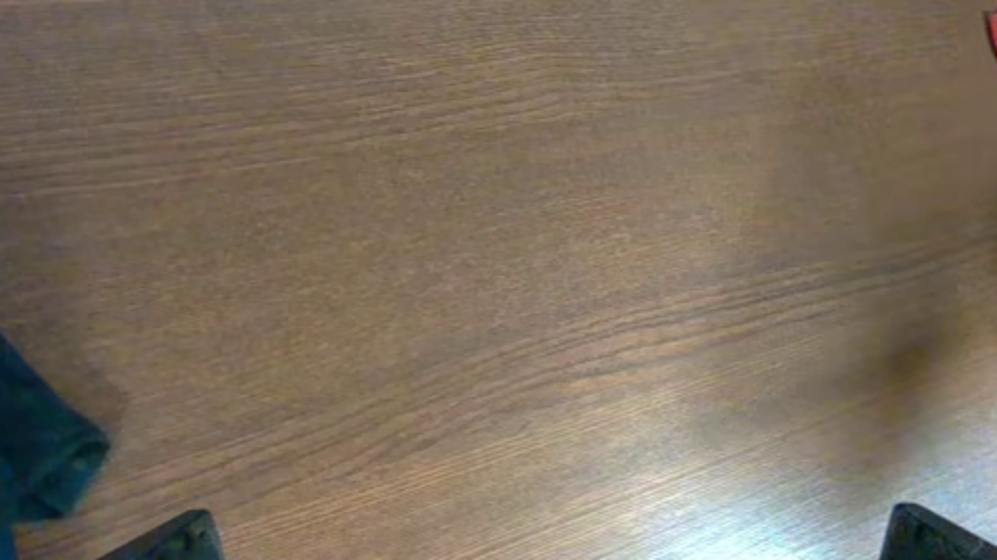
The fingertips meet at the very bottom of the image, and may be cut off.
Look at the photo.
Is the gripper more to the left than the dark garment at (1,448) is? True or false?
False.
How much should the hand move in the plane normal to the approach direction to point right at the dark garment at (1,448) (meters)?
You'd move 0.229 meters left and 0.102 meters down.
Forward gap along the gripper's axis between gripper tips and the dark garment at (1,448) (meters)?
About 0.150 meters along the axis.
